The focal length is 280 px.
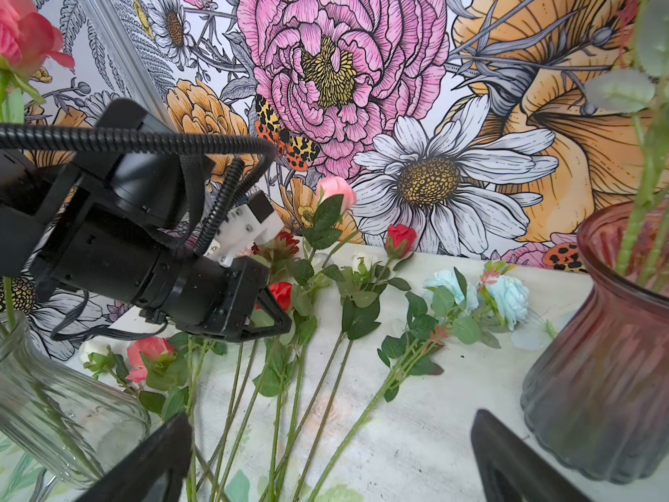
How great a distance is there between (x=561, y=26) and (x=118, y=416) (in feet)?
2.210

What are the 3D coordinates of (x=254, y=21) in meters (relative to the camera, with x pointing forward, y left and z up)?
(0.469, 0.131, 0.348)

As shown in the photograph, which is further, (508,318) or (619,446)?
(508,318)

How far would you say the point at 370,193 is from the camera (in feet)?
1.820

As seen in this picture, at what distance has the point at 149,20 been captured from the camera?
566 millimetres

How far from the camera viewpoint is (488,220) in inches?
18.68

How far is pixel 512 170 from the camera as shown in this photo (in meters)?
0.416

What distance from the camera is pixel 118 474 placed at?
0.213 feet

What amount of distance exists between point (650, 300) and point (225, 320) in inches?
10.37

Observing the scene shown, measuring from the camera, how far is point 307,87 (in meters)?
0.491

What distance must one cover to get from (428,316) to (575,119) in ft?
0.941

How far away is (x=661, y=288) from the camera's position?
0.169 metres

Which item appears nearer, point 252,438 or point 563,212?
point 252,438

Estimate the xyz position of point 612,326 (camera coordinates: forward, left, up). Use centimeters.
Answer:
(18.3, -18.0, -4.6)

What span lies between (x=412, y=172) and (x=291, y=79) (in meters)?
0.258

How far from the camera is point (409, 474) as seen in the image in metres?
0.287

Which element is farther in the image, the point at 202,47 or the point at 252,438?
the point at 202,47

